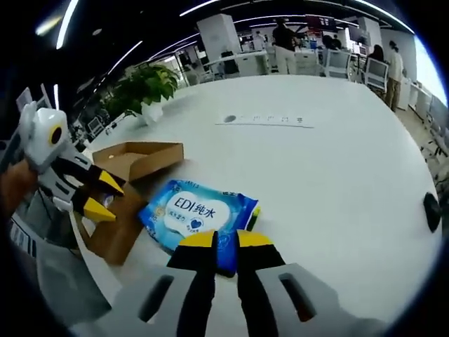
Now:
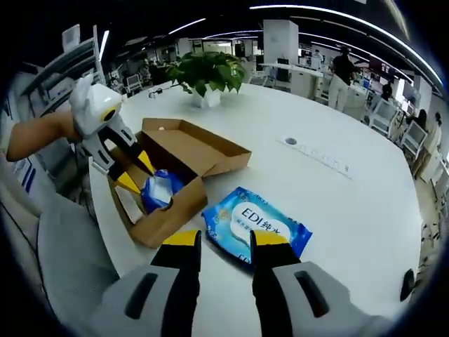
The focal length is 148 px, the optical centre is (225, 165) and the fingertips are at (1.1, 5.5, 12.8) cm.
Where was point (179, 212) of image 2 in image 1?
[125, 220]
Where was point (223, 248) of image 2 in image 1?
[163, 244]
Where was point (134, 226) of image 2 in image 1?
[89, 242]
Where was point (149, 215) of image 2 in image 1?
[97, 231]
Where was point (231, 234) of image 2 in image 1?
[166, 229]
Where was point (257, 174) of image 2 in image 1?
[197, 162]
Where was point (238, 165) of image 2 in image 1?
[171, 160]
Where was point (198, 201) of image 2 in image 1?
[137, 206]
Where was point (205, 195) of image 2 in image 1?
[145, 199]
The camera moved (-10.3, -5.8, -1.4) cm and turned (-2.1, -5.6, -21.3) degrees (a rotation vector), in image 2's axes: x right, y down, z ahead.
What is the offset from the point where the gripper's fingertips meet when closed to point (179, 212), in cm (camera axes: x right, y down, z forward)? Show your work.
Match in image 1: (125, 220)
Lens distortion: too large to triangulate
Estimated depth ~ 24.3 cm
Right of the camera ~ -8.0 cm
Down from the camera ~ 8.2 cm
Offset = (right, down, depth) - fingertips = (-8.0, 8.2, 24.3) - (1.1, 5.5, 12.8) = (-9.1, 2.7, 11.5) cm
Would the fingertips close on that exact spot? no
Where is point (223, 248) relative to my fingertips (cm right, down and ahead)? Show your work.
Match in image 1: (163, 244)
Lens distortion: too large to triangulate
Estimated depth ~ 20.5 cm
Right of the camera ~ -0.3 cm
Down from the camera ~ 12.8 cm
Offset = (right, down, depth) - fingertips = (-0.3, 12.8, 20.5) - (1.1, 5.5, 12.8) = (-1.4, 7.3, 7.7) cm
Would the fingertips close on that exact spot? no
